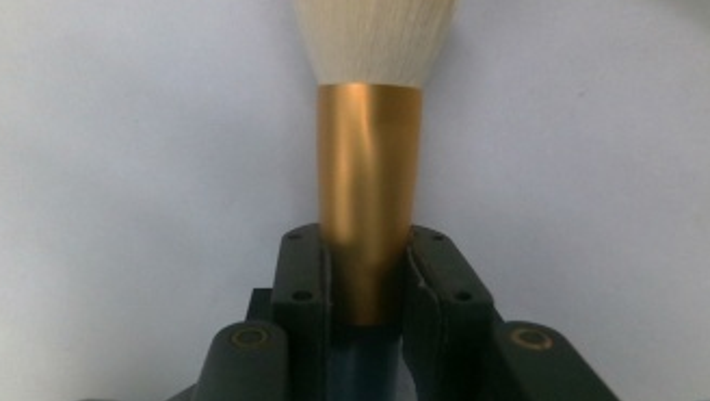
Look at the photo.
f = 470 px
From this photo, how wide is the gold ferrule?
1.6 centimetres
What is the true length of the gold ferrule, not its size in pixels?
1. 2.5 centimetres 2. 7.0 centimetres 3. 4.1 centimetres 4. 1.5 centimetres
3
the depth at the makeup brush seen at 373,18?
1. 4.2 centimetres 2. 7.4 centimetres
2
